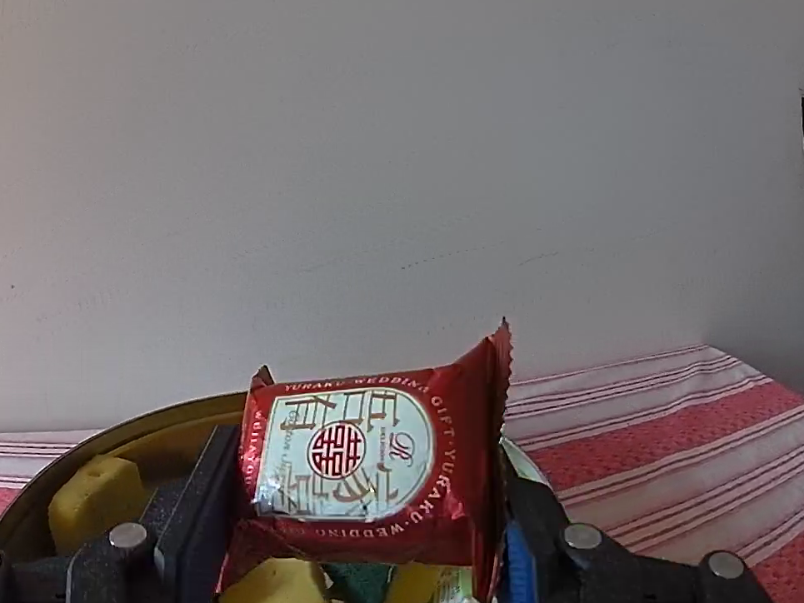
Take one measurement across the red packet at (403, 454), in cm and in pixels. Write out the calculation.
True span ≈ 5.3 cm
Edges: (240, 441), (499, 462)
Apparent span = √((499 - 240)² + (462 - 441)²) = 260 px
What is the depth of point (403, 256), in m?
0.417
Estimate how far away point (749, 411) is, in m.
0.333
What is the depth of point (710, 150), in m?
0.437
